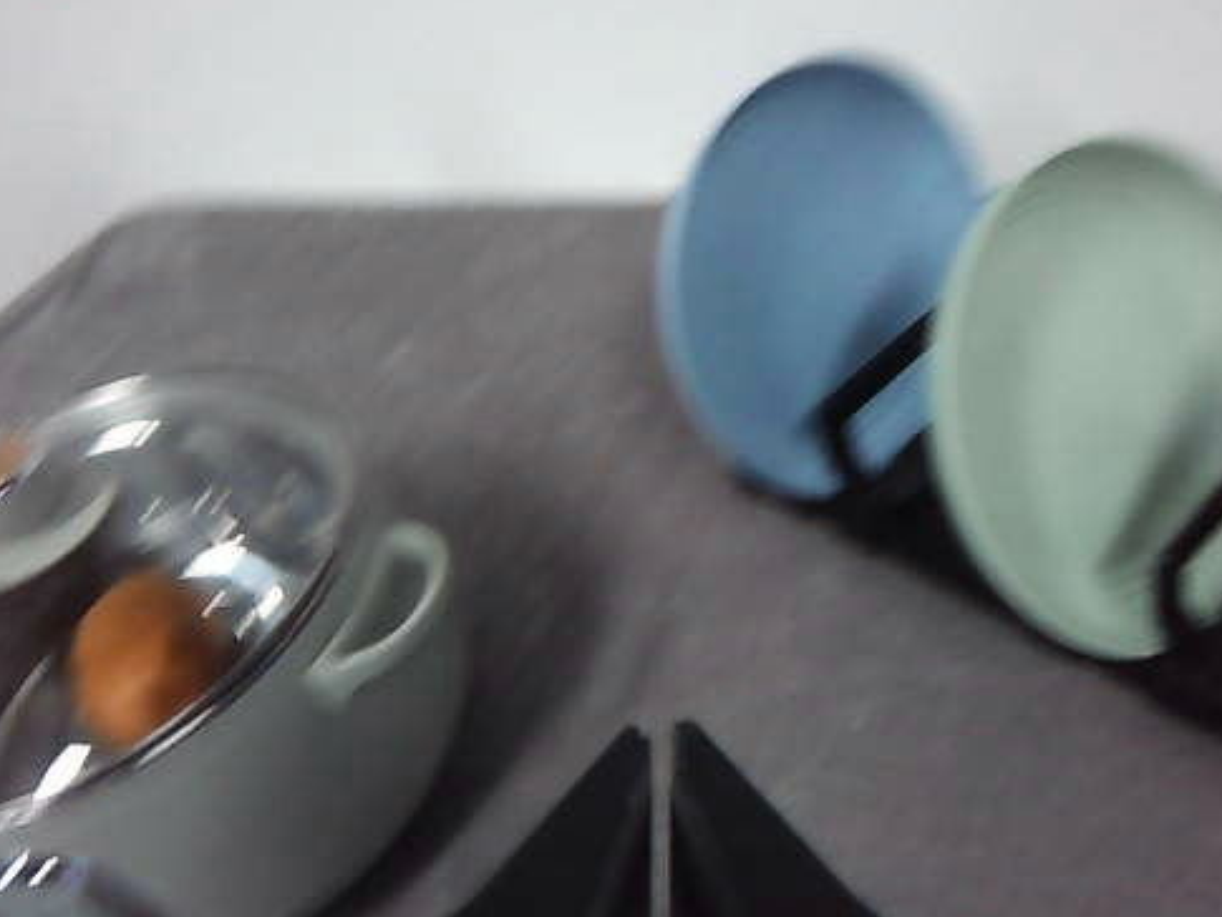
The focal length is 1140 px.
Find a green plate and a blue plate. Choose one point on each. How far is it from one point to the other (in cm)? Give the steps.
Green plate: pixel (1119, 331), depth ≈ 46.9 cm
Blue plate: pixel (817, 222), depth ≈ 53.8 cm
Difference in the image plane ≈ 12.9 cm
Depth difference = 53.8 − 46.9 = 6.9 cm
Distance = √(difference in the image plane² + depth difference²) = √(12.9² + 6.9²) = 14.6 cm
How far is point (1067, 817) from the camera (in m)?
0.429
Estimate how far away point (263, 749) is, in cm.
39.8
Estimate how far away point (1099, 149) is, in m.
0.428
